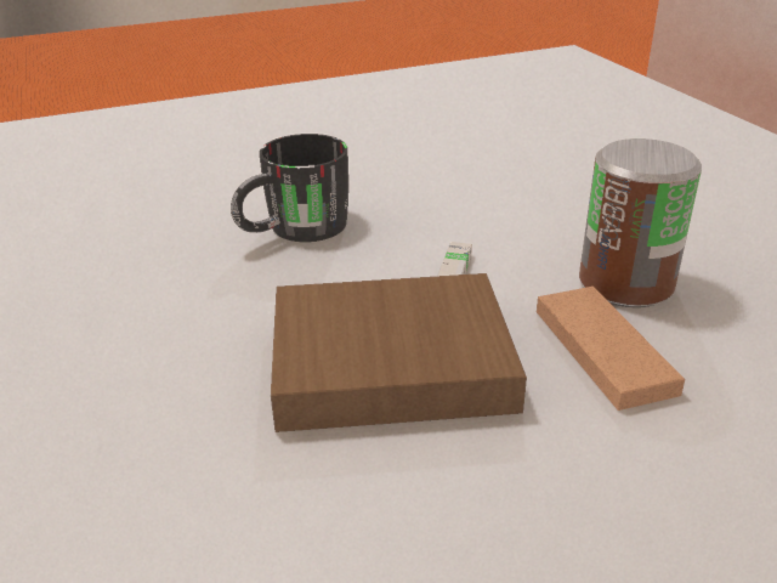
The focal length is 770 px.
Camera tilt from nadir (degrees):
57
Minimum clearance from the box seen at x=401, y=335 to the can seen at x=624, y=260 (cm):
8.2
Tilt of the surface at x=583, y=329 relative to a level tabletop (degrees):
0
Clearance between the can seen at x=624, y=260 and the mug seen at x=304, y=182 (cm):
20.9
